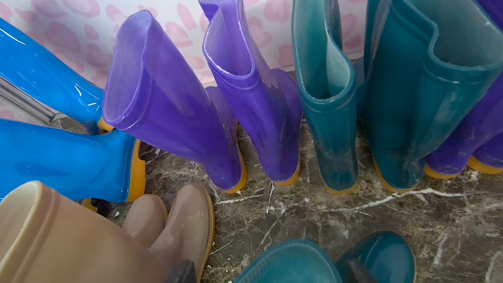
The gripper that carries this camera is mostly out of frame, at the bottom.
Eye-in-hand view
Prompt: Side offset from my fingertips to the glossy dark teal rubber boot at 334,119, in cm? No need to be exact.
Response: right: 5

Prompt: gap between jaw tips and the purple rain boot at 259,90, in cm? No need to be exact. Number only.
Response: 15

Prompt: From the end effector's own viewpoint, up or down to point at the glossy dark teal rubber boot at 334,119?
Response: up

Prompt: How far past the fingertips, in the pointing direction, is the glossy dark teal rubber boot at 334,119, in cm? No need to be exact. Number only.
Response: 11

